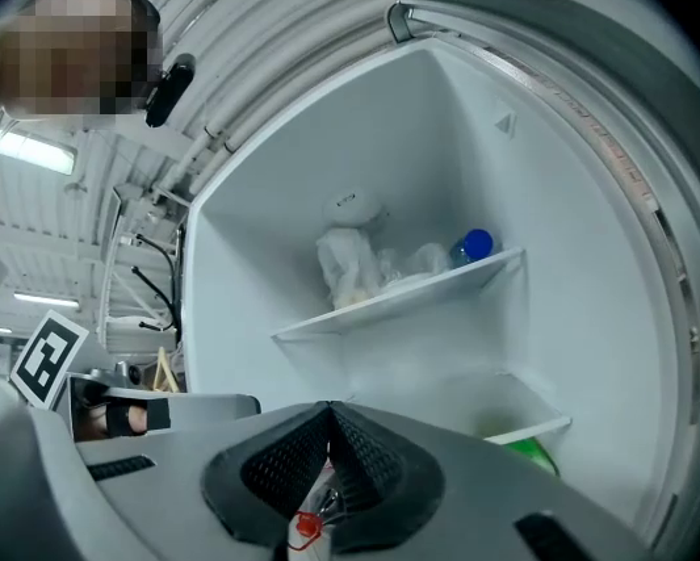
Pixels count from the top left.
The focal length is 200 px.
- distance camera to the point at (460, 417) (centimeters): 38.3
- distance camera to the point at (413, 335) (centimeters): 49.8
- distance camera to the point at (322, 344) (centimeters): 48.2
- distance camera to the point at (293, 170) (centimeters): 28.6
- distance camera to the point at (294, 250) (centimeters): 47.7
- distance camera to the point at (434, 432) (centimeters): 6.4
